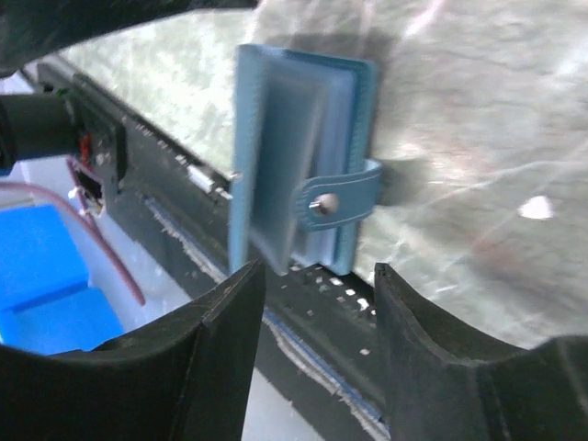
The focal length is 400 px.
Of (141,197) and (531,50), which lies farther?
(141,197)

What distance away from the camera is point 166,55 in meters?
0.285

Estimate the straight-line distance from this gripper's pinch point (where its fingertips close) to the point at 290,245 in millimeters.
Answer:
50

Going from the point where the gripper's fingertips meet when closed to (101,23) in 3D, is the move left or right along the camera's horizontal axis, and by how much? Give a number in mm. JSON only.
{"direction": "left", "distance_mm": 64}

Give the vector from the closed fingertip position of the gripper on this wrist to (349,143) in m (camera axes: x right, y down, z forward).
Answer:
(0.016, -0.052, 0.024)

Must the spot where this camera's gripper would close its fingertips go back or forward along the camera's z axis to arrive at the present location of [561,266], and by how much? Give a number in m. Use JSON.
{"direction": "back", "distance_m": 0.020}

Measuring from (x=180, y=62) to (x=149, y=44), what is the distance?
1.77 inches

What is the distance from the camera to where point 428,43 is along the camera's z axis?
0.476 feet

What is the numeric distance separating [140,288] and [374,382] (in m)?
0.300

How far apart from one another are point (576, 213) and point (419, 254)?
0.213ft

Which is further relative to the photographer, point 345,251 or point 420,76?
point 345,251

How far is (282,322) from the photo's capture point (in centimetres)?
26.1

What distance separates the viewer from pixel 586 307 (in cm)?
12.7

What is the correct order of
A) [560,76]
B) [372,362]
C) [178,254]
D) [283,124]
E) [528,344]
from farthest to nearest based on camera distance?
[178,254], [372,362], [283,124], [528,344], [560,76]

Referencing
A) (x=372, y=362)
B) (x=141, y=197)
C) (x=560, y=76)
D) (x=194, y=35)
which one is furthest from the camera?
(x=141, y=197)

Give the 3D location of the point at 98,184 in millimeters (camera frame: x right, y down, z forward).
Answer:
(-207, -39, 444)

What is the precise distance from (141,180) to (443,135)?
0.950 feet

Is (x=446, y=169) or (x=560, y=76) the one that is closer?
(x=560, y=76)

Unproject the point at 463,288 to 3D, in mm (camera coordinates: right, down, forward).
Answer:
(71, 29, 160)

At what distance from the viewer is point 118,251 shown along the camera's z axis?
453mm

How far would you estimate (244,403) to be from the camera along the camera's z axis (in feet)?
0.388

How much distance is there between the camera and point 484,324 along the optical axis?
0.157m

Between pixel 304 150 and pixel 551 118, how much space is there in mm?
96

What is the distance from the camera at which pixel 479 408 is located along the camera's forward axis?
0.048 meters

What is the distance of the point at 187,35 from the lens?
10.22 inches

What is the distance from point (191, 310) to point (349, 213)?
8.2 centimetres

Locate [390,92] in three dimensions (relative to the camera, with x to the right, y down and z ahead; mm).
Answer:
(40, -53, 162)
